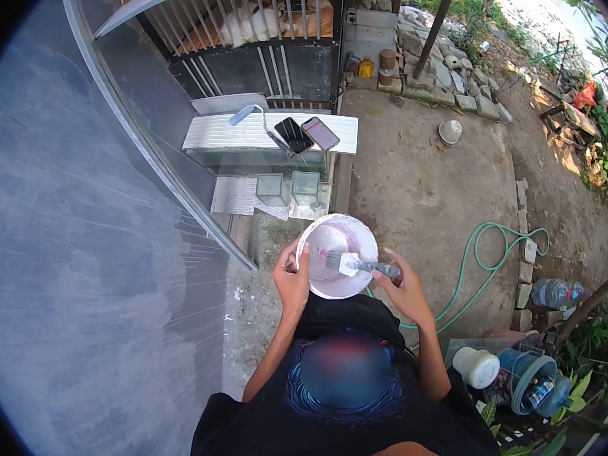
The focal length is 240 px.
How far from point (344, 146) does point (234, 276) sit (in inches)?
42.23

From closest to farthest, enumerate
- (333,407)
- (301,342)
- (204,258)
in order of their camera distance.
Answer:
(333,407), (301,342), (204,258)

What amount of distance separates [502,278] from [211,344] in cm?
208.1

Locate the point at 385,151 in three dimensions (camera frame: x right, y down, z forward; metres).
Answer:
(0.564, -0.535, 1.504)

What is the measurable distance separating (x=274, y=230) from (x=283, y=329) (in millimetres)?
1103

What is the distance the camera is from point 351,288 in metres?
0.481

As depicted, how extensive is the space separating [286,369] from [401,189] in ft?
4.548

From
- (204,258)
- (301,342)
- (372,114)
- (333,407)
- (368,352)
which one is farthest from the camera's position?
(372,114)

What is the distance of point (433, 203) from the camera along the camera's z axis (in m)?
1.417

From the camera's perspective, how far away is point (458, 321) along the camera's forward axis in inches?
50.13

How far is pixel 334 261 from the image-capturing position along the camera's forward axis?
1.856 ft

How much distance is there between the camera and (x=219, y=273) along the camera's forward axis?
135.8cm

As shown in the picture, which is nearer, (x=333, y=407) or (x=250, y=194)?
(x=333, y=407)

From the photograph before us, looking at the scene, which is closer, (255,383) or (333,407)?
(333,407)

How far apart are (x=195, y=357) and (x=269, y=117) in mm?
1233

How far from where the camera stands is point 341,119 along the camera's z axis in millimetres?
796

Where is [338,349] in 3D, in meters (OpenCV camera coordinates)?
(0.059, 0.215, 0.372)

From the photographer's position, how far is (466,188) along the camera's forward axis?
1382 mm

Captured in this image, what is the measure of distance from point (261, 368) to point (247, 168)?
2.984 feet

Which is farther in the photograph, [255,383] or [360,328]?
[360,328]

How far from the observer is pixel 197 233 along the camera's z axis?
108.6 centimetres

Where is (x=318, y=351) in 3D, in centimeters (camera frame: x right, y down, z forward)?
(2.4, 21.7, 37.1)

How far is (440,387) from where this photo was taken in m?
0.310
